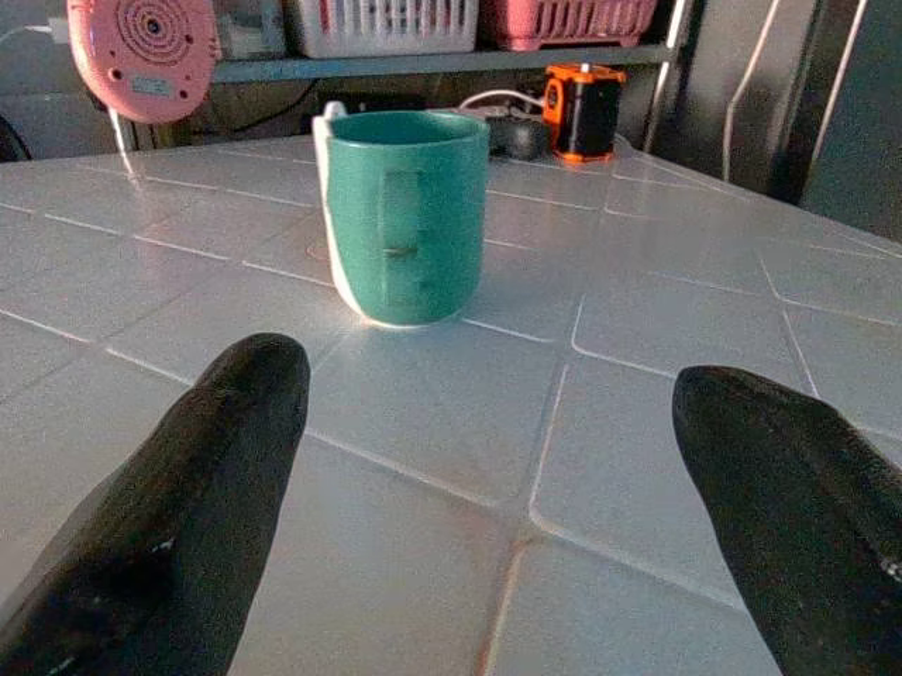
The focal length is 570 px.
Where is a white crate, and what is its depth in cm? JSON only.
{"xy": [330, 28], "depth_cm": 65.4}
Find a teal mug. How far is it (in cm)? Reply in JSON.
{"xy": [402, 172], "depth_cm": 24.1}
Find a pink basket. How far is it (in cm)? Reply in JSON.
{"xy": [515, 24], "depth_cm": 74.3}
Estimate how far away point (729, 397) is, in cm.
8.7
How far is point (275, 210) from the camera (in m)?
0.455
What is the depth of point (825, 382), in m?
0.258
